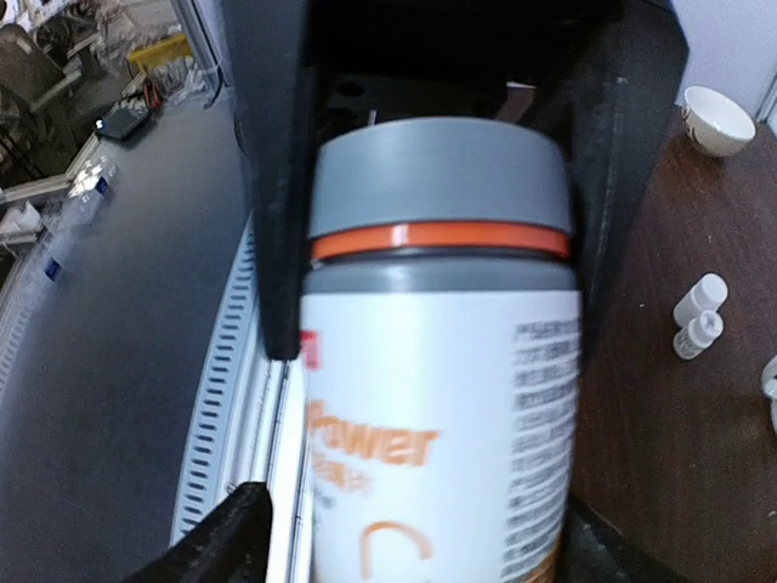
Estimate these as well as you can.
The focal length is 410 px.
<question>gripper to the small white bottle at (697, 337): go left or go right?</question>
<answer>right</answer>
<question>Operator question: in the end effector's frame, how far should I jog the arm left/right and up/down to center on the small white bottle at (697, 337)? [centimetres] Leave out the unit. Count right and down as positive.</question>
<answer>[26.3, 6.9]</answer>
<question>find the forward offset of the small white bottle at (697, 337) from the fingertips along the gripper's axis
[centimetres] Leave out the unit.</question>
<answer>18.8</answer>
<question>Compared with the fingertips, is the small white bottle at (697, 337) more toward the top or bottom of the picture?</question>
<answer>top</answer>
